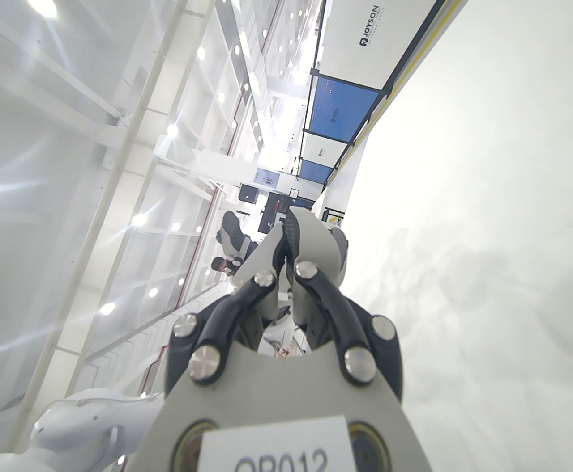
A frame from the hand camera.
What distance is pixel (x=248, y=48) from the camera at (m)? Number only. 7.15
Give me the depth of pixel (x=169, y=151). Give it in m. Number only. 5.56
Does pixel (x=155, y=53) lie farther from the camera than pixel (x=413, y=108)? Write 1 for yes and 0 for no. 1
Tell me the distance from the viewpoint to pixel (x=91, y=365). Give it in m. Number only. 5.67
How far off is pixel (x=102, y=97) from whoever took this picture (m)? Number only. 4.91
Please give distance of pixel (x=413, y=108) from pixel (x=143, y=297). Give it in m. Number only. 9.07
